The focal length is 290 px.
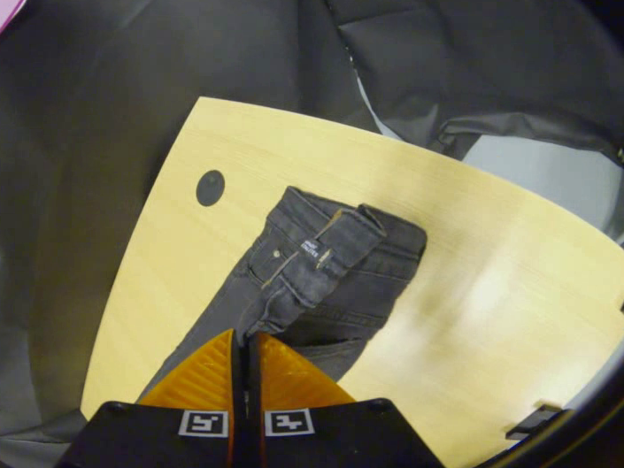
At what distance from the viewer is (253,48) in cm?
38.8

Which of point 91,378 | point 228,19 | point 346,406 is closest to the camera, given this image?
point 346,406

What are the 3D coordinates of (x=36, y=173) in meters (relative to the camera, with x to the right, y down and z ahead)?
(-0.358, -0.086, 0.238)

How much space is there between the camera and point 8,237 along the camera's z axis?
0.23 m

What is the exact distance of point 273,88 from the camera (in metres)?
0.48

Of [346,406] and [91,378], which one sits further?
[91,378]

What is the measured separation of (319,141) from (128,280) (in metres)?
0.41

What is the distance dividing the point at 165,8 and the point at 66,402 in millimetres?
971

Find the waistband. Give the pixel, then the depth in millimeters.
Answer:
(326, 242), 163 millimeters

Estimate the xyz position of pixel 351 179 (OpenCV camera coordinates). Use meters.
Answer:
(0.041, -0.060, 0.276)

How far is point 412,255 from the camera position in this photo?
225 mm

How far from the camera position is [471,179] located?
225mm

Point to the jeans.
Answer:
[330,278]

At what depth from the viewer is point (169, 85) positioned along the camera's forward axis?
1.129 ft

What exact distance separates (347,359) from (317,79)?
604mm

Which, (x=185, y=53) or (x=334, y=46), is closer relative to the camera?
(x=185, y=53)

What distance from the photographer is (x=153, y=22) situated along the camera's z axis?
251mm

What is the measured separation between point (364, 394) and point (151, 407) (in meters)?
0.24

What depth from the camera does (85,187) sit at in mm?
317
